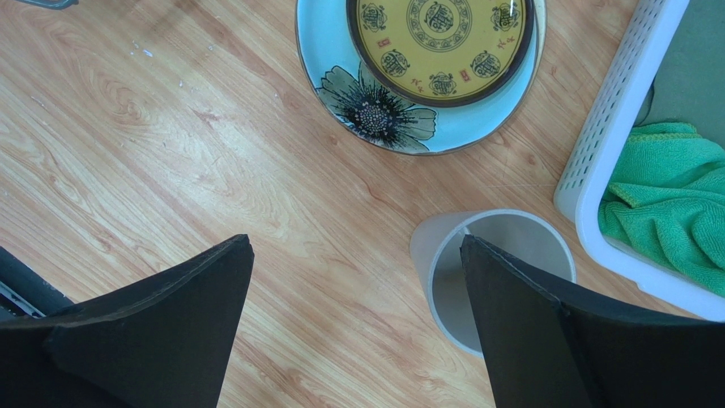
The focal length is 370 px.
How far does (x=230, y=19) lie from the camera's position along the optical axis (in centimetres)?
31.6

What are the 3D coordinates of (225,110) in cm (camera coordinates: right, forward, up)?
(-11.6, 32.0, 8.1)

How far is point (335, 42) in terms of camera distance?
0.952 ft

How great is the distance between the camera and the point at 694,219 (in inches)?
10.21

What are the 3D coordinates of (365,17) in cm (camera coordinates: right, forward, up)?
(0.6, 29.0, 14.8)

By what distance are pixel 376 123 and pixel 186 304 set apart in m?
0.229

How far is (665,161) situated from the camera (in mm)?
278

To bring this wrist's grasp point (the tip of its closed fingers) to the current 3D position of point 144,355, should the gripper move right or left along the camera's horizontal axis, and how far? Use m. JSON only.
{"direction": "left", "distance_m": 0.044}

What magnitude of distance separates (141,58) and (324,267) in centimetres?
24.3

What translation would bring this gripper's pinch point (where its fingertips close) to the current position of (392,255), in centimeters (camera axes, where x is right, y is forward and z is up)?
(3.2, 18.5, -3.1)

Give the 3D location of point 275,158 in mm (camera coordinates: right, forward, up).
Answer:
(-73, 325, 39)

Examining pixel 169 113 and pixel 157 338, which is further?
pixel 169 113

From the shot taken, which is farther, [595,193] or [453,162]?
[453,162]

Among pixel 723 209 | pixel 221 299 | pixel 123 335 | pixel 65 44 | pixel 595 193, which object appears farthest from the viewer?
pixel 65 44

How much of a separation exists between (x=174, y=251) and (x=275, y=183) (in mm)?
109

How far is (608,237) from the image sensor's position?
1.006 ft

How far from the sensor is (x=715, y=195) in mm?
259

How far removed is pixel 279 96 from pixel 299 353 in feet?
0.764

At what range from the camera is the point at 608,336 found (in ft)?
0.203

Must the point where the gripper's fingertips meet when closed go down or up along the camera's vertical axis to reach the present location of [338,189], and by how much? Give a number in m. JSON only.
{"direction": "up", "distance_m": 0.029}

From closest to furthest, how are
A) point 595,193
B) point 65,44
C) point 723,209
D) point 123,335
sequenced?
1. point 123,335
2. point 595,193
3. point 723,209
4. point 65,44

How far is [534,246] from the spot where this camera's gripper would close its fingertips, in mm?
143

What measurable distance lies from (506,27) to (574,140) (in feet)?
0.403

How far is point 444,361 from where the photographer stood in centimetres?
34.2

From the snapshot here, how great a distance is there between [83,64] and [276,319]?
27.9 cm

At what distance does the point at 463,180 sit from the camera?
1.094 feet

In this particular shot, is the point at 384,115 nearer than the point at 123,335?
No
